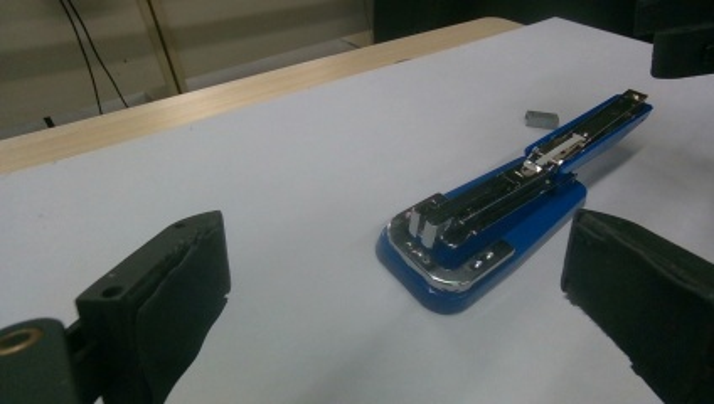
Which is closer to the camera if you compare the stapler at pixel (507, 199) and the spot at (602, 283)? The spot at (602, 283)
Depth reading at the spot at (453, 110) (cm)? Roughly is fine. 31 centimetres
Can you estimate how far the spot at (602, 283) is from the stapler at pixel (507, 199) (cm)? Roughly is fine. 11 centimetres
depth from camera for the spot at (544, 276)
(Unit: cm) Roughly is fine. 19 centimetres
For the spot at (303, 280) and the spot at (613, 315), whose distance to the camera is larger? The spot at (303, 280)
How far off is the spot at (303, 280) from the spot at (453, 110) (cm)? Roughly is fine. 20 centimetres
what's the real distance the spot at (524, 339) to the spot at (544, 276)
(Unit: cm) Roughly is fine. 4 centimetres
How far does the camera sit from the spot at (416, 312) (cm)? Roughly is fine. 17 centimetres
